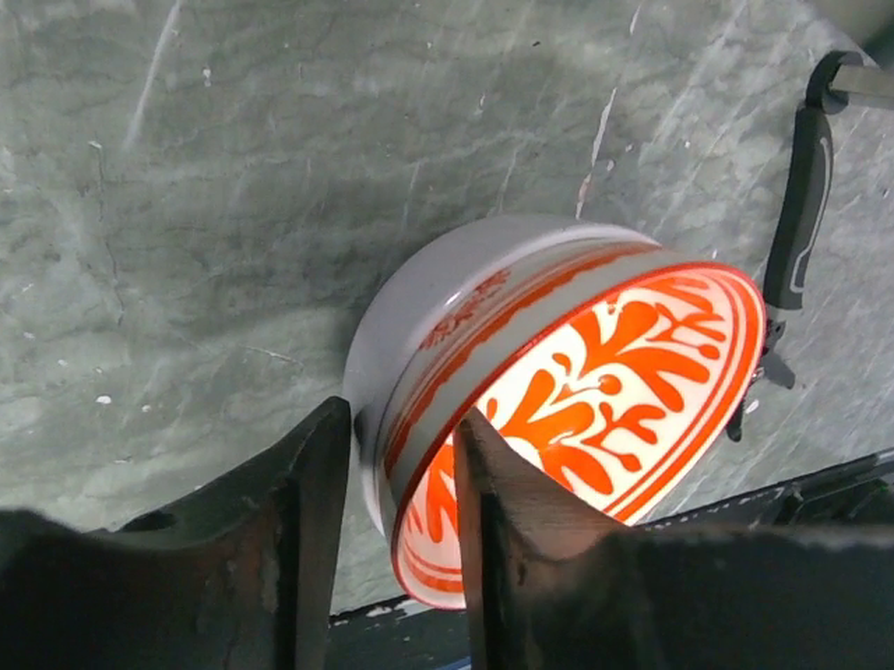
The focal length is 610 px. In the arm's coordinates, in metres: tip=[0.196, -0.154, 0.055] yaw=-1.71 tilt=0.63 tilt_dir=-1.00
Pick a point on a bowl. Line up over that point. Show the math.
Bowl: at (552, 324)
Spot straight below the gripper: (330, 329)
Offset right in the image ≈ 0.015 m
Offset up in the image ≈ 0.034 m
Image right, in the arm's axes = (cos(yaw), sin(yaw)) = (cos(-1.71), sin(-1.71)) = (-0.139, -0.990)
Image up, in the arm's axes = (-sin(yaw), cos(yaw)) = (0.990, -0.139)
Move = offset right × image right + offset up × image up = 0.015 × (-0.139, -0.990) + 0.034 × (0.990, -0.139) = (0.032, -0.020) m
Target = tip + move = (0.196, -0.154) + (0.032, -0.020) = (0.228, -0.174) m
Length of the move = √(0.032² + (-0.020)²) = 0.038 m
Lined up to begin with (within 0.02 m)? 0.038 ≥ 0.02, so no
